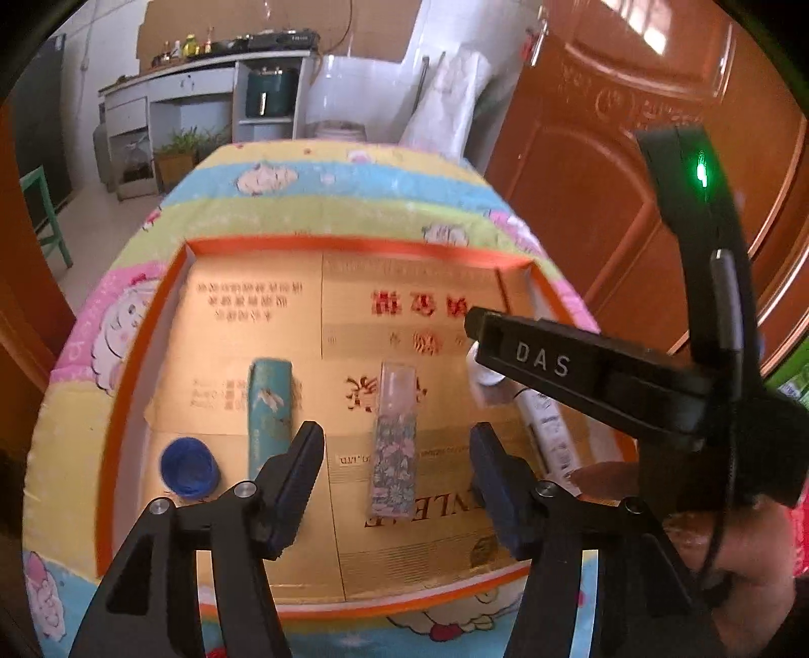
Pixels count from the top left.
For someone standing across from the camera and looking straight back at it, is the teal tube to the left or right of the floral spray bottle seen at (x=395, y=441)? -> Right
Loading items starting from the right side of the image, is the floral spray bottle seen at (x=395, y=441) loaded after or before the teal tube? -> Before
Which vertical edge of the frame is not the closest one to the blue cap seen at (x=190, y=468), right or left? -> Right
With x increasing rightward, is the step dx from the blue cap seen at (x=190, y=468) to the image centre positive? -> Yes
